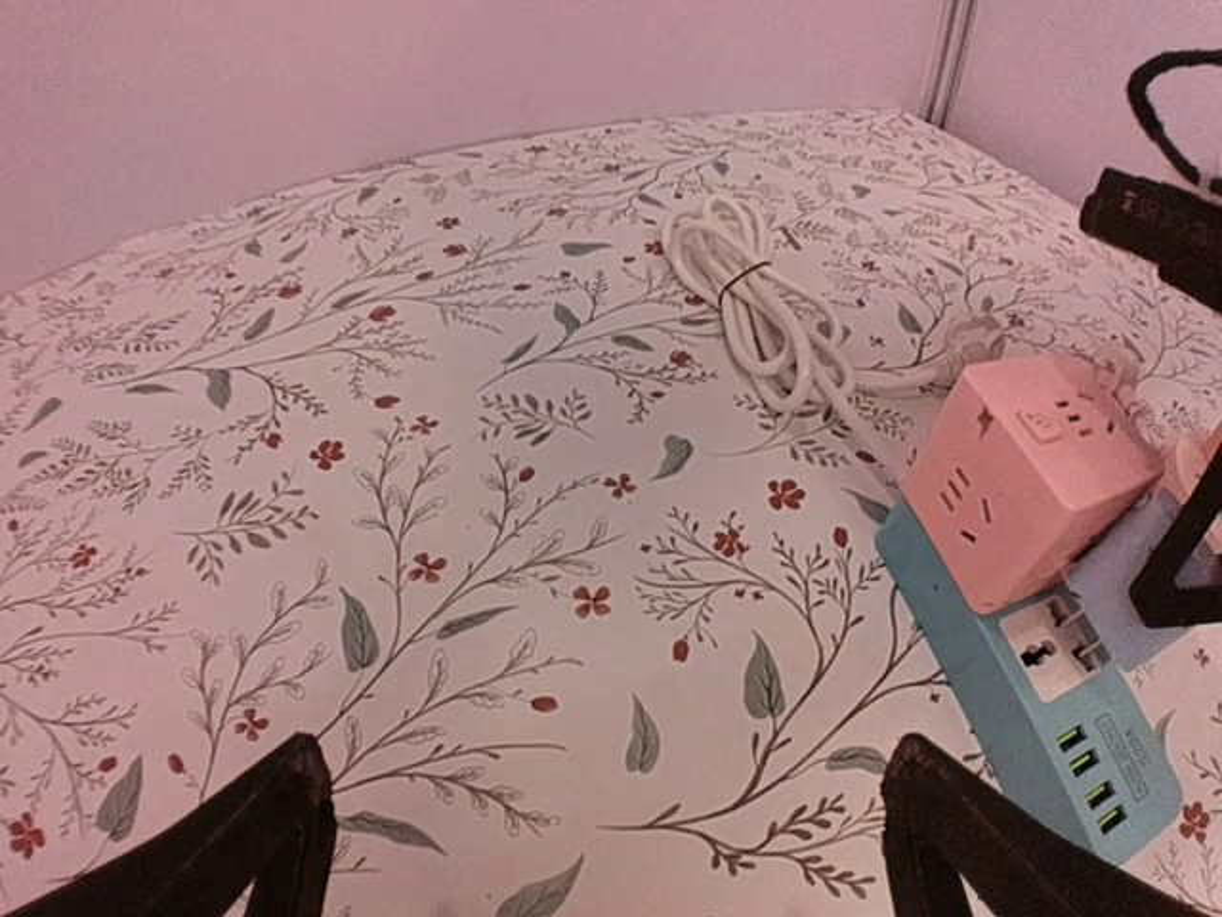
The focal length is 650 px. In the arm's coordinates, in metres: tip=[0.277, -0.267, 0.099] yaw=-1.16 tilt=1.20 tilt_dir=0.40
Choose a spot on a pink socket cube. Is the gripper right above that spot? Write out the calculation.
Pink socket cube: pixel (1033, 459)
Spot straight below the gripper: (594, 863)
Offset right in the image ≈ 0.119 m
Offset up in the image ≈ 0.079 m
Image right, in the arm's axes = (cos(yaw), sin(yaw)) = (cos(-1.16), sin(-1.16)) = (0.399, -0.917)
Image up, in the arm's axes = (-sin(yaw), cos(yaw)) = (0.917, 0.399)
Move = offset right × image right + offset up × image up = 0.119 × (0.399, -0.917) + 0.079 × (0.917, 0.399) = (0.120, -0.078) m
Goal = tip + move = (0.277, -0.267) + (0.120, -0.078) = (0.397, -0.345) m
Length of the move = √(0.120² + (-0.078)²) = 0.143 m
Lined up (within 0.02 m)? 0.143 ≥ 0.02, so no
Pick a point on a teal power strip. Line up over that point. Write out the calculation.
Teal power strip: pixel (1072, 746)
Spot straight below the gripper: (594, 863)
Offset right in the image ≈ 0.150 m
Offset up in the image ≈ 0.014 m
Image right, in the arm's axes = (cos(yaw), sin(yaw)) = (cos(-1.16), sin(-1.16)) = (0.399, -0.917)
Image up, in the arm's axes = (-sin(yaw), cos(yaw)) = (0.917, 0.399)
Move = offset right × image right + offset up × image up = 0.150 × (0.399, -0.917) + 0.014 × (0.917, 0.399) = (0.073, -0.132) m
Goal = tip + move = (0.277, -0.267) + (0.073, -0.132) = (0.350, -0.399) m
Length of the move = √(0.073² + (-0.132)²) = 0.151 m
Already lined up (within 0.02 m)? 0.151 ≥ 0.02, so no
